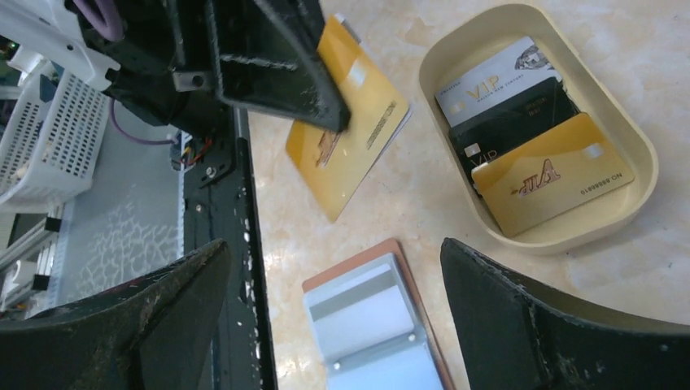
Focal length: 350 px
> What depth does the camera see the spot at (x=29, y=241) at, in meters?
0.713
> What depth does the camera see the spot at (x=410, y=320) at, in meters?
0.266
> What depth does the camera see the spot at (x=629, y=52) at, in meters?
0.249
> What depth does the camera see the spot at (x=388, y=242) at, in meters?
0.302
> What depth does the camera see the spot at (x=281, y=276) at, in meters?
0.362
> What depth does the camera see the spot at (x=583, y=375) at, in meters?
0.062
